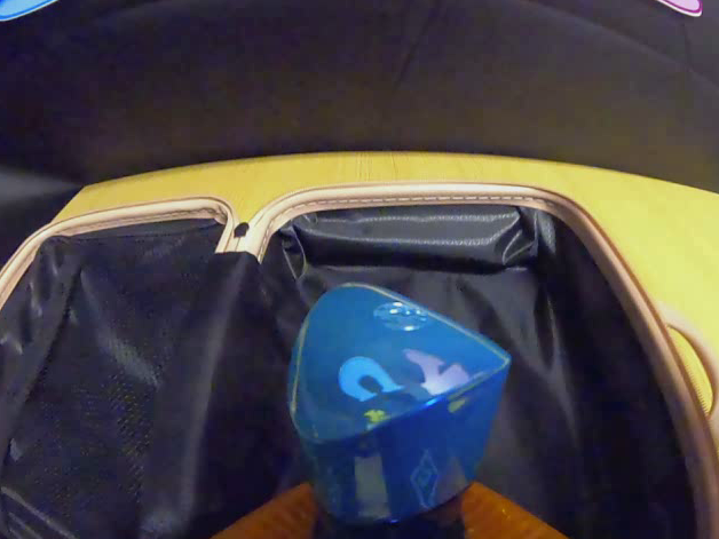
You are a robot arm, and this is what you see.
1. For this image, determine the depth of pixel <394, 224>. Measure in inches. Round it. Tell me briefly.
From where the picture was taken, pixel <394, 224> is about 10in away.
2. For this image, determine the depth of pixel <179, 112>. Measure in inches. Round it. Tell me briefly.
From where the picture was taken, pixel <179, 112> is about 13in away.
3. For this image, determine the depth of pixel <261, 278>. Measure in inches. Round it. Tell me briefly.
From where the picture was taken, pixel <261, 278> is about 9in away.
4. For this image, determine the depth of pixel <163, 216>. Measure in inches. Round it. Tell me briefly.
From where the picture was taken, pixel <163, 216> is about 11in away.
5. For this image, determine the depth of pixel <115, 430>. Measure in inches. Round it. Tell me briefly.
From where the picture was taken, pixel <115, 430> is about 7in away.
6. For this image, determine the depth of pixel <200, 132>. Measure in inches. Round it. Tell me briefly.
From where the picture was taken, pixel <200, 132> is about 14in away.
